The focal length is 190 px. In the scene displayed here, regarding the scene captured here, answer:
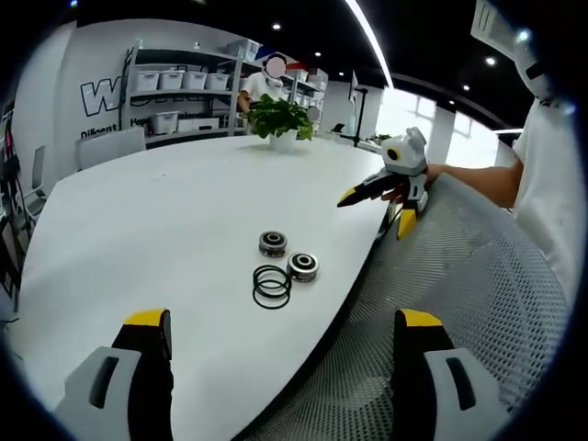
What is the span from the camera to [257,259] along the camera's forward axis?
0.27 metres

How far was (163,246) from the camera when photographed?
259 mm

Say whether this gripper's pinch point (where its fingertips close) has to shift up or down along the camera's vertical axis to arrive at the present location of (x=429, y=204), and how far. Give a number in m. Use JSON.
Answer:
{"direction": "up", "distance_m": 0.092}

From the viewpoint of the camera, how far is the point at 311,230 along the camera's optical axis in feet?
1.17

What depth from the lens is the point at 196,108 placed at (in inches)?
91.34

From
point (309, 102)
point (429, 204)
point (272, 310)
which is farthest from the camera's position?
point (309, 102)

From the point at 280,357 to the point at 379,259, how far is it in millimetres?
228

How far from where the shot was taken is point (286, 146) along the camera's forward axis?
96.8 centimetres

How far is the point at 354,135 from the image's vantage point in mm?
2092

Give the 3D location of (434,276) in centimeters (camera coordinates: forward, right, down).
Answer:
(15.5, 14.8, 5.3)

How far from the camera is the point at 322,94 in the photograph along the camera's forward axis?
3.78 metres

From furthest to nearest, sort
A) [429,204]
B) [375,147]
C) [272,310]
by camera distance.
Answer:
1. [375,147]
2. [429,204]
3. [272,310]

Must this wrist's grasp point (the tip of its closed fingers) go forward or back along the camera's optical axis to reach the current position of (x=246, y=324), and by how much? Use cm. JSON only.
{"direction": "forward", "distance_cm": 6.6}

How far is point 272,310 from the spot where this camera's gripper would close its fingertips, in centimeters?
9.7

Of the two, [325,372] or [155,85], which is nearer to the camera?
[325,372]

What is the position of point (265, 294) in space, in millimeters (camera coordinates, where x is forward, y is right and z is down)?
(218, -30, 83)

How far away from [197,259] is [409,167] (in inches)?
14.23

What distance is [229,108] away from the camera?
8.498ft

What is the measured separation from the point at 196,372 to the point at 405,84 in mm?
6050

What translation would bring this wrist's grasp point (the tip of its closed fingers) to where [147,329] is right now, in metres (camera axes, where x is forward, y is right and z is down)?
(-0.051, -0.072, -0.008)

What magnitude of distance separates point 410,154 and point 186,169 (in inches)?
25.71

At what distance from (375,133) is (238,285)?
5586mm

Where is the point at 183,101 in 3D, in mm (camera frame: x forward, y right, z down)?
(2081, -1547, -1770)

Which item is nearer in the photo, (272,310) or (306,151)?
(272,310)

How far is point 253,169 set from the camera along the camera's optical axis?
2.110 ft

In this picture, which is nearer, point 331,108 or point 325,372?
point 325,372

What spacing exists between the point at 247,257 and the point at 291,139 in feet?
2.78
